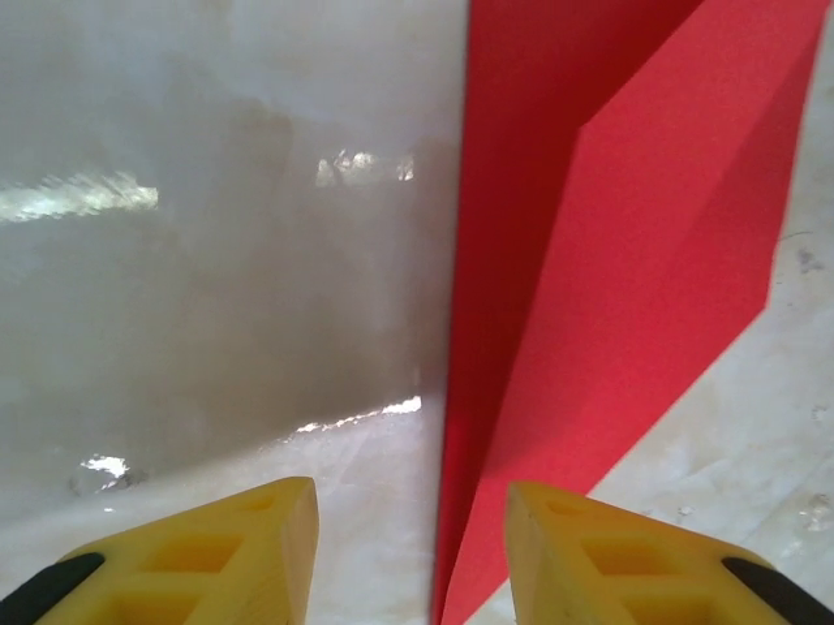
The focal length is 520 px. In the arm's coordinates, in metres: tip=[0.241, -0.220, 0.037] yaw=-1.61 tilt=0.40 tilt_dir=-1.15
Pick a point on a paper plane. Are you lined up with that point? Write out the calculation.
Paper plane: at (613, 261)
Where the gripper would land: (374, 440)
Offset right in the image: about 0.058 m
Offset up in the image: about 0.038 m
Image right, in the arm's axes = (cos(yaw), sin(yaw)) = (cos(-1.61), sin(-1.61)) = (-0.039, -0.999)
Image up, in the arm's axes = (-sin(yaw), cos(yaw)) = (0.999, -0.039)
Move = offset right * image right + offset up * image up = 0.058 * (-0.039, -0.999) + 0.038 * (0.999, -0.039) = (0.036, -0.059) m
Goal = tip + move = (0.241, -0.220) + (0.036, -0.059) = (0.277, -0.279) m
Distance to move = sqrt(0.036^2 + (-0.059)^2) = 0.069 m
Lined up (within 0.02 m)? 0.069 >= 0.02, so no
